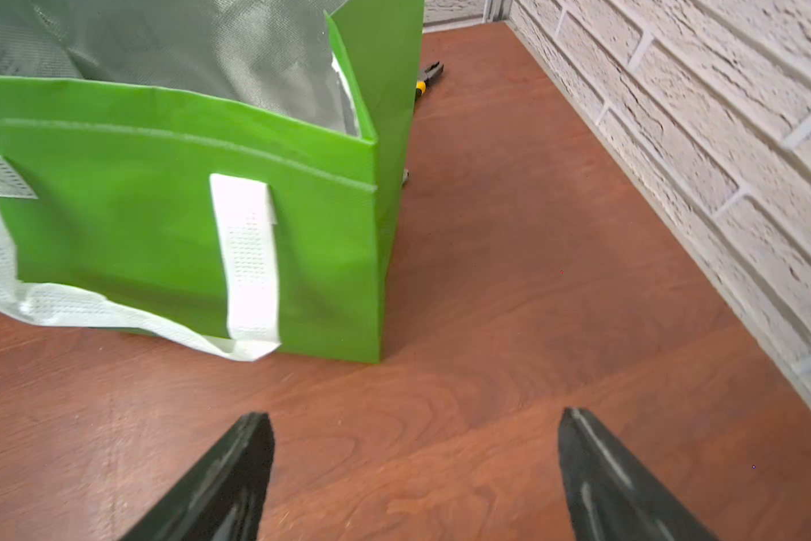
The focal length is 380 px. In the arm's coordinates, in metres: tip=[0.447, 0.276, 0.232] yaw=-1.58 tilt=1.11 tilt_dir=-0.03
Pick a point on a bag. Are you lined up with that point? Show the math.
Bag: at (136, 211)
Where the gripper would land if lowered straight down: (402, 493)
Error right in the picture ~ -0.150 m
Error up in the picture ~ 0.110 m
Picture right, in the arm's axes = (cos(yaw), sin(yaw)) = (cos(-1.58), sin(-1.58)) = (-0.009, -1.000)
Picture up, in the arm's axes = (-sin(yaw), cos(yaw)) = (1.000, -0.009)
Move = error right * picture right + error up * picture up = -0.150 * (-0.009, -1.000) + 0.110 * (1.000, -0.009) = (0.111, 0.149) m
Goal = tip + move = (0.447, 0.276) + (0.111, 0.149) = (0.558, 0.425) m
Length of the move = sqrt(0.111**2 + 0.149**2) = 0.186 m
Lined up (within 0.02 m)? 0.186 >= 0.02, so no
